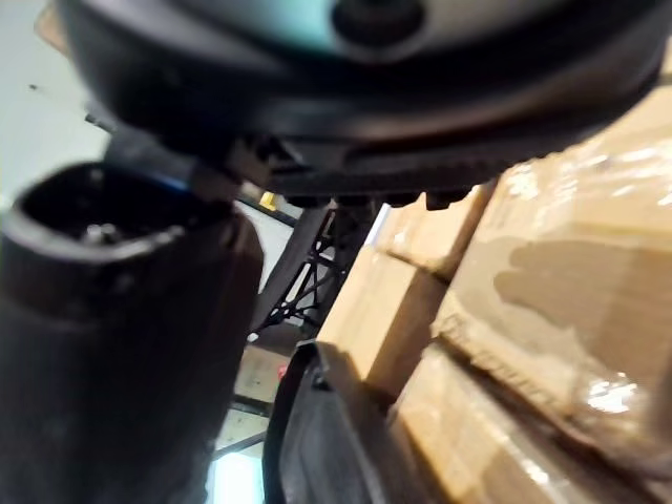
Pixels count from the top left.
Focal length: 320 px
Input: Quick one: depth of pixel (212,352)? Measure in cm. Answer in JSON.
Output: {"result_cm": 6.1}
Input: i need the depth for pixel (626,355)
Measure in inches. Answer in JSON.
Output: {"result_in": 4.5}
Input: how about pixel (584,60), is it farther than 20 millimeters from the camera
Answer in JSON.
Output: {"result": true}
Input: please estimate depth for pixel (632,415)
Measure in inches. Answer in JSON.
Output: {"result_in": 4.3}
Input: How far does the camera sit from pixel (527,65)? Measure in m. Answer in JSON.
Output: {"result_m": 0.047}
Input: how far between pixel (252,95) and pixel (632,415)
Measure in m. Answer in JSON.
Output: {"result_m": 0.152}
